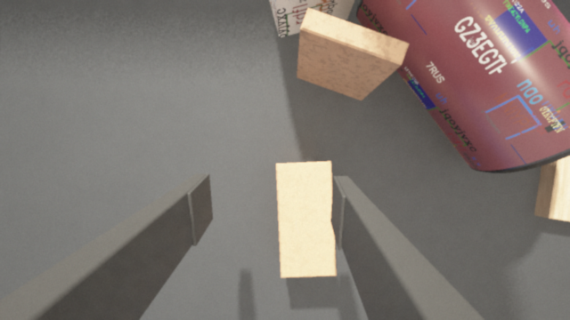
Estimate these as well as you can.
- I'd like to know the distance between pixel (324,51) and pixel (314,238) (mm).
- about 100 mm
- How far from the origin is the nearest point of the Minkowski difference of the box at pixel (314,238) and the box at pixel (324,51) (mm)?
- about 47 mm
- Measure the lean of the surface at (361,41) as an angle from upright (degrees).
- about 90°
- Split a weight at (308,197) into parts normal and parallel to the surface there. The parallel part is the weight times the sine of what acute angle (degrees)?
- about 0°
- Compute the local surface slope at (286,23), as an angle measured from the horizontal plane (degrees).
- about 90°
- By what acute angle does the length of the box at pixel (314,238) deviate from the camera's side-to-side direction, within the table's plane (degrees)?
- about 87°
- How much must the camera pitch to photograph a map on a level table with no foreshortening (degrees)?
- about 2°
